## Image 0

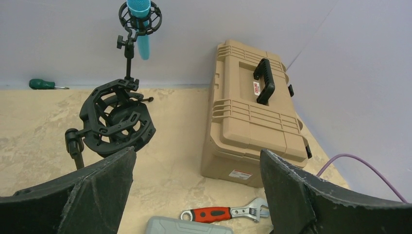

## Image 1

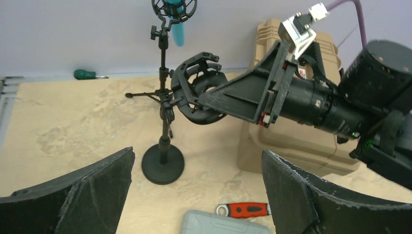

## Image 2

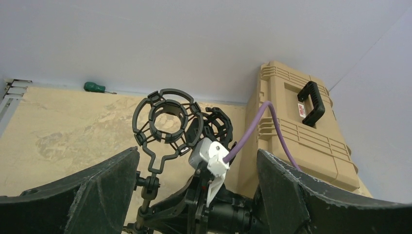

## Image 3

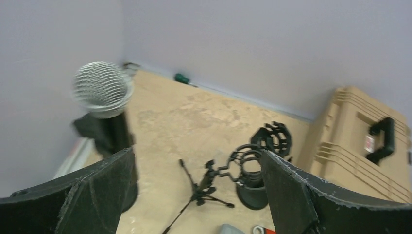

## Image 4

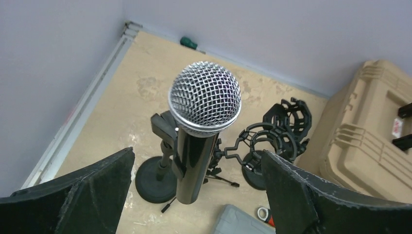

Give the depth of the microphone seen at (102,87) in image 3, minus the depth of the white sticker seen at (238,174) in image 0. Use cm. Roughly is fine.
-38 centimetres.
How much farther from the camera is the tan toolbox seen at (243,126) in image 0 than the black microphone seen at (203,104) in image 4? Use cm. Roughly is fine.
33 centimetres.
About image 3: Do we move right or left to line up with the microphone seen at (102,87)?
Left.
